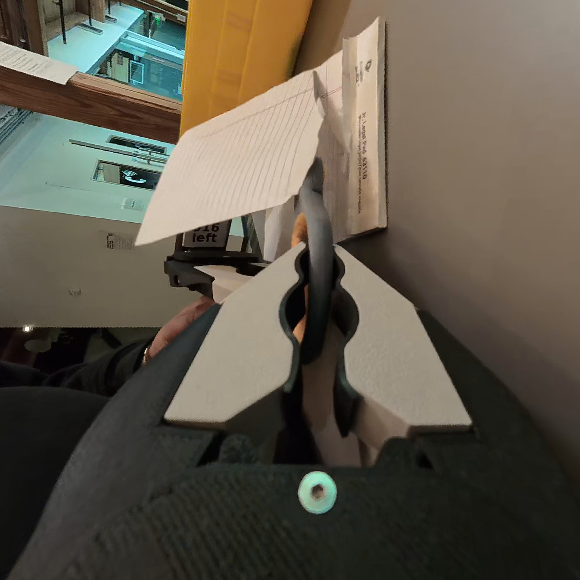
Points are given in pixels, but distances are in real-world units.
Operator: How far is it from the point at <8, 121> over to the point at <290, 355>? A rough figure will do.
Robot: About 228 in.
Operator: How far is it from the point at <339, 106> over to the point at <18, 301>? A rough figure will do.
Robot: About 217 in.
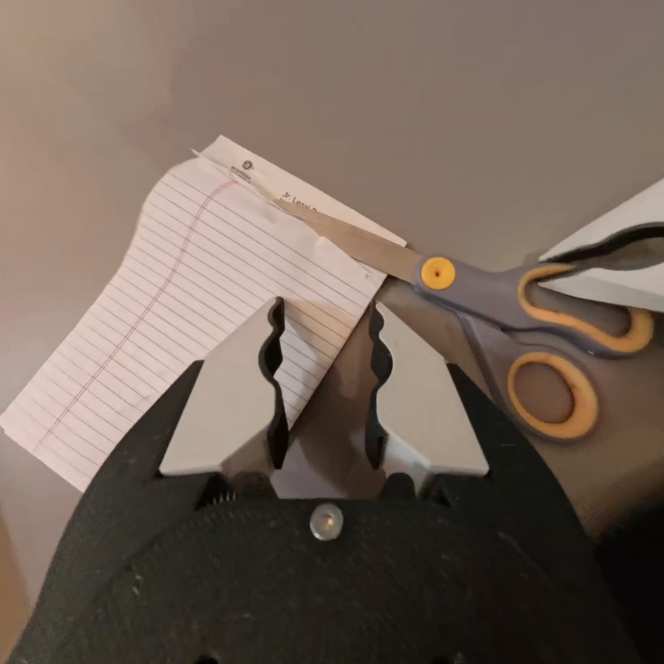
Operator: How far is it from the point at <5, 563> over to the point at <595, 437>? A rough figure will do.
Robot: About 12 in.
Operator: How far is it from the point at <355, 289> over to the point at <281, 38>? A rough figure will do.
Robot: About 7 in.
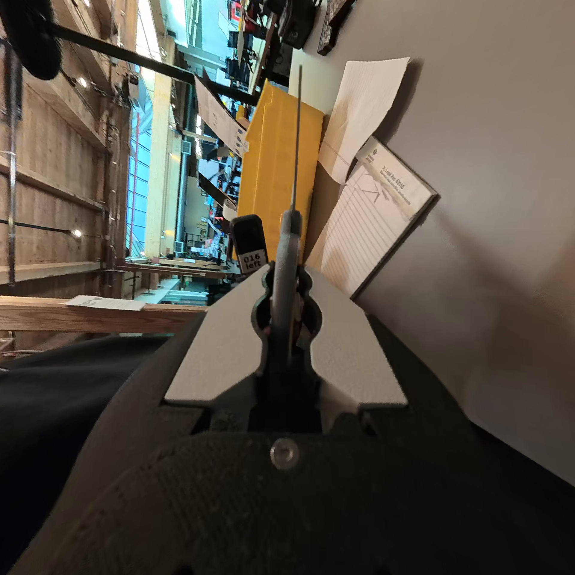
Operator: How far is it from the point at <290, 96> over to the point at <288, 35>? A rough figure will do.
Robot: About 11 in.
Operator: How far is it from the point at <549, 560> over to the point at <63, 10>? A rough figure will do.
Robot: About 248 in.
